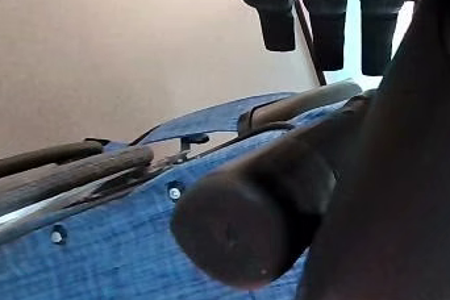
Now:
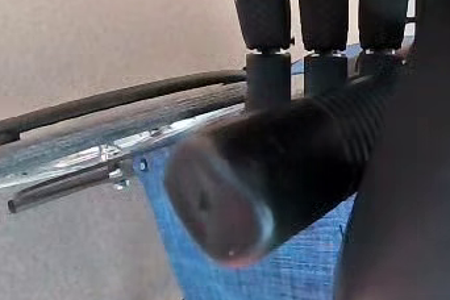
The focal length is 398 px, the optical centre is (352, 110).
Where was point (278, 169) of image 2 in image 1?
moved
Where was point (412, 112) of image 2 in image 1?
on the gripper
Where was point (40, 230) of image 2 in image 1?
out of view
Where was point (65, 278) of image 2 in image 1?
out of view
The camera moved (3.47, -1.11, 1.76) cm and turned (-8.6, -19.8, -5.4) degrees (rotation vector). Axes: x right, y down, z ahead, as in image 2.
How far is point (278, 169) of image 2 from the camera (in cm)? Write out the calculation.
In image 1: it moved, so can't triangulate
Depth by eye: about 8.6 cm
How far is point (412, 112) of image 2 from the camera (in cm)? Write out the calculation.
In image 1: it moves with the camera, so can't triangulate
Depth by eye: about 6.5 cm
